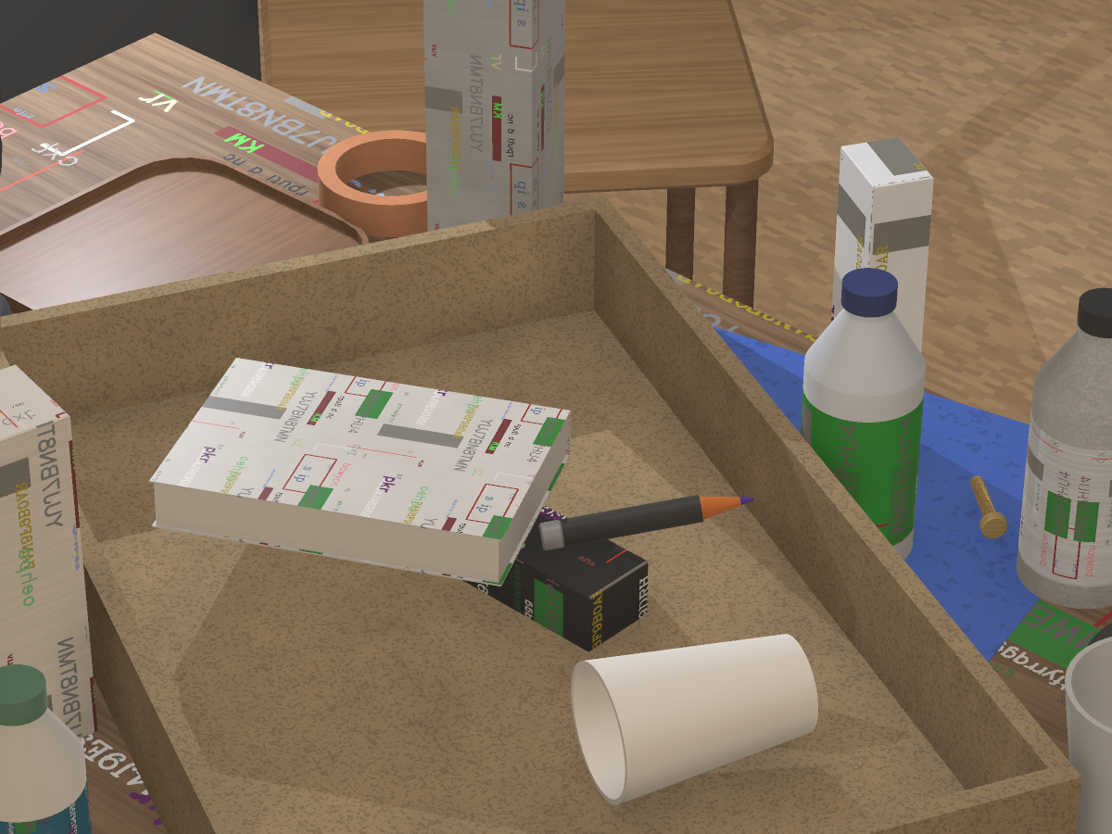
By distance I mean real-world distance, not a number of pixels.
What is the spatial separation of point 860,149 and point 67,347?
47.6cm

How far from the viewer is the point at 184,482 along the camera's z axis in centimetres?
189.5

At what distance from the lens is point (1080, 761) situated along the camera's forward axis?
169.8 cm

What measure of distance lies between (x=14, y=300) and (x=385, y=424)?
0.34 metres

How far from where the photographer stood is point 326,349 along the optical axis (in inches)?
83.29

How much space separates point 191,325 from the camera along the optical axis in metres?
2.07

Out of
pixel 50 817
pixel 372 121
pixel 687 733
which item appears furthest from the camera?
pixel 372 121

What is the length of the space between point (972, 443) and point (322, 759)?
471mm

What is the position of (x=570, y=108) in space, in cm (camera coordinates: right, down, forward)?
(1.3, -27.3, 310.2)

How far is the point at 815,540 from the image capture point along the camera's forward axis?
75.27 inches

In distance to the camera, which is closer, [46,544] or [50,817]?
[50,817]

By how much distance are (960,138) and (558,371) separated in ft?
6.45

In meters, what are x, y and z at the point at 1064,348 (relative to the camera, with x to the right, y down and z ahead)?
(0.272, -0.036, 1.873)

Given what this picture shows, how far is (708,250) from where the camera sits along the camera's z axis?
149.43 inches

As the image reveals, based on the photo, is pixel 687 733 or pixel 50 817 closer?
pixel 50 817

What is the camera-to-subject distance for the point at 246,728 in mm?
1829

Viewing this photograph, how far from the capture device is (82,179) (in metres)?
2.32
